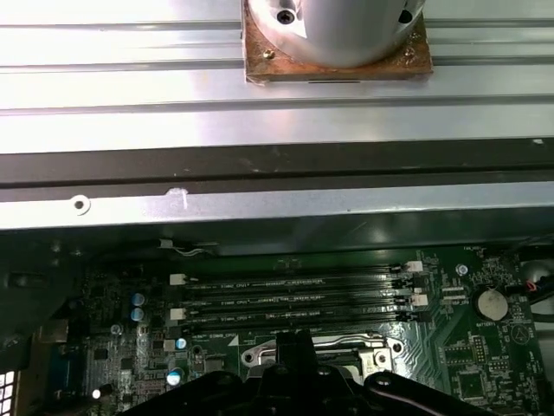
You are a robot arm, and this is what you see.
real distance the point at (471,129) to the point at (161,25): 27.7 centimetres.
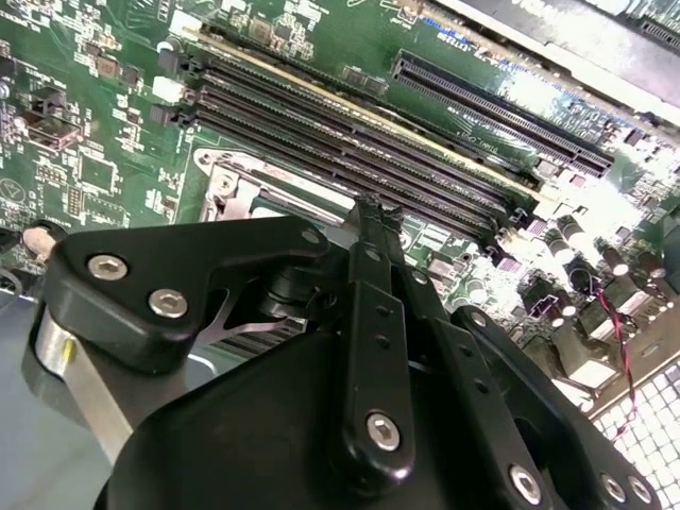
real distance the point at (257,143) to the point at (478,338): 11.4 centimetres.
